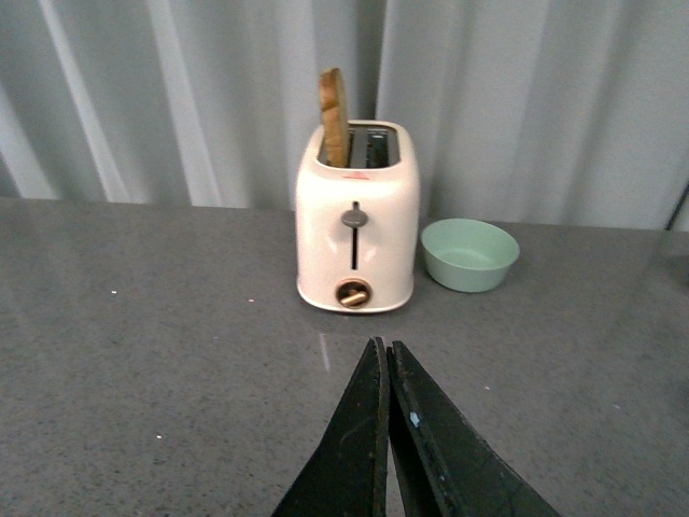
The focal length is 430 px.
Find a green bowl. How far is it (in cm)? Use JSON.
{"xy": [469, 253], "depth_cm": 59.5}
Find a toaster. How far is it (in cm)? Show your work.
Position in the image: (357, 210)
Endpoints: (296, 217), (418, 217)
Span in pixels = 418 − 296 = 122 px
True span ≈ 12.3 cm
Depth = focal length × true span ÷ span in pixels = 430 × 12.3 ÷ 122 = 43.4 cm
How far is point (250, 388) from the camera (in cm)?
40.6
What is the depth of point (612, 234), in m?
0.669
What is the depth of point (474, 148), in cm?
62.8
